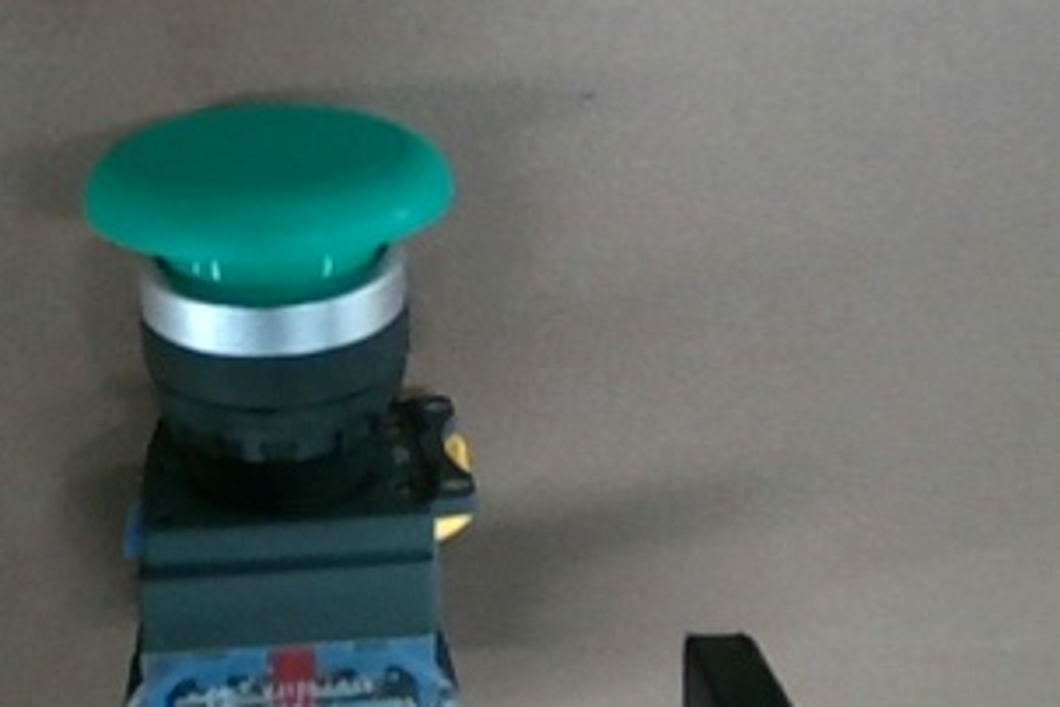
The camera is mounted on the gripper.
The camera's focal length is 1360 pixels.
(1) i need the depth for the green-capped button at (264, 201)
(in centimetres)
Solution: 14.1cm
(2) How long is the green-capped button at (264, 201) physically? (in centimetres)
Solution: 3.8cm
